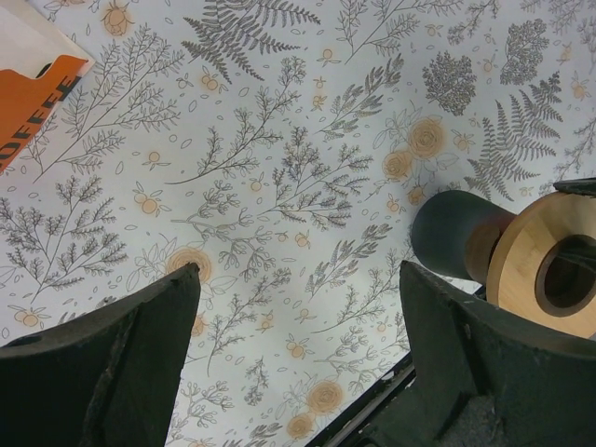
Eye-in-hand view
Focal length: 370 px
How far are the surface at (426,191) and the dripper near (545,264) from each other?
5.9 in
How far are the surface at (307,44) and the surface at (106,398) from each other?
12.5 in
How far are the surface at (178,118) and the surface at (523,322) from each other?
11.6 in
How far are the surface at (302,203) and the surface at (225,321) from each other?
5.3 in
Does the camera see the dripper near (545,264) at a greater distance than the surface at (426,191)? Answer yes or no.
no
